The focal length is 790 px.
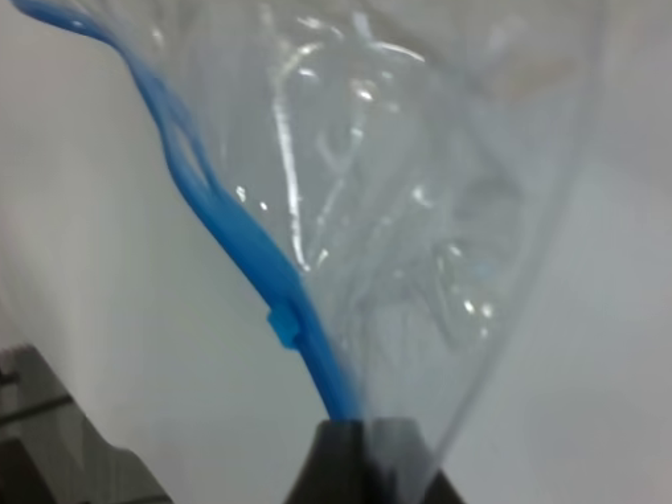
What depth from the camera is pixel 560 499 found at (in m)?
0.251

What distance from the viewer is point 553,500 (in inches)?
9.97

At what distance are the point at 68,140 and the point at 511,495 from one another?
341 millimetres

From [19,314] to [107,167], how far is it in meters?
0.216

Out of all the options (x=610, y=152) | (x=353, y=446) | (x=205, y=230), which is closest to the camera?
(x=353, y=446)

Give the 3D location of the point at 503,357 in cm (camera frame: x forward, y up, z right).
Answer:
(26.0, -3.5, 5.5)

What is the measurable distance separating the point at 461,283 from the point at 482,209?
27 millimetres

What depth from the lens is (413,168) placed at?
0.280m

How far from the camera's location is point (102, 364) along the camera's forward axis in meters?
0.506

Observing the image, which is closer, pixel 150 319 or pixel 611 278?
pixel 611 278

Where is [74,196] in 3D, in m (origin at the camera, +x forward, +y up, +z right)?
(0.490, 0.034, -0.159)

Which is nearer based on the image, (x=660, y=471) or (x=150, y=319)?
(x=660, y=471)

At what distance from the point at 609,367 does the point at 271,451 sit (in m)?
0.191

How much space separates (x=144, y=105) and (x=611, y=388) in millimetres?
272

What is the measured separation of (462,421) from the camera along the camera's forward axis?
27.8cm

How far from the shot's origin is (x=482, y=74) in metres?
0.252

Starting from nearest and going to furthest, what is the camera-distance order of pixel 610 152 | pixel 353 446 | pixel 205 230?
pixel 353 446 → pixel 610 152 → pixel 205 230

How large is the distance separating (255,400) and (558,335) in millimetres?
178

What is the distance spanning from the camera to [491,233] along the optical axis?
0.259m

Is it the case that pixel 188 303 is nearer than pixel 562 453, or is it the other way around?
pixel 562 453

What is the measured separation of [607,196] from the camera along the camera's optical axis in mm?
221

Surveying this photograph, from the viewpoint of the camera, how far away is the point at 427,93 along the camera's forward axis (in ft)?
0.887

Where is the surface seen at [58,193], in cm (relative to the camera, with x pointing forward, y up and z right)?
(50.7, 3.7, -17.5)
